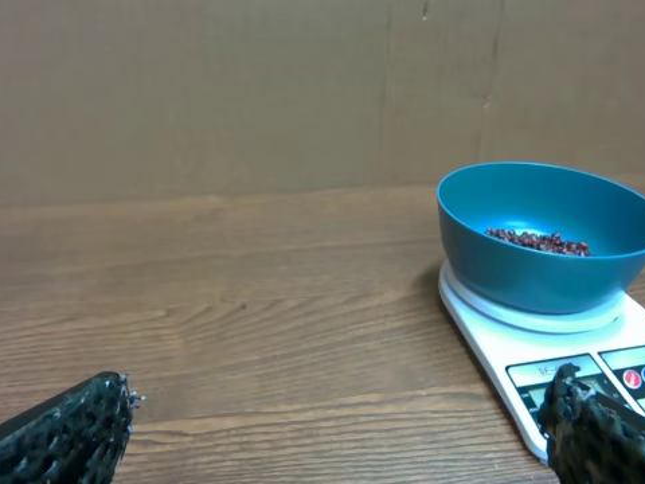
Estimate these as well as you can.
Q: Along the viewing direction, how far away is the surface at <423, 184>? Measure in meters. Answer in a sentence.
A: The surface at <423, 184> is at a depth of 0.626 m.
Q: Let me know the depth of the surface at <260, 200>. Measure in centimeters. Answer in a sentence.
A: The z-distance from the camera to the surface at <260, 200> is 59.0 cm.
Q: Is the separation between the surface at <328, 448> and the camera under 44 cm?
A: Yes.
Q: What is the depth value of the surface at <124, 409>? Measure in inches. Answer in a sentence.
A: From the lens, the surface at <124, 409> is about 3.9 in away.
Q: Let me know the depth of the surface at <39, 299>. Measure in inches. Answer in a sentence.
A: The surface at <39, 299> is at a depth of 16.1 in.
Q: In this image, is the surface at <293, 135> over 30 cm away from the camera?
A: Yes.
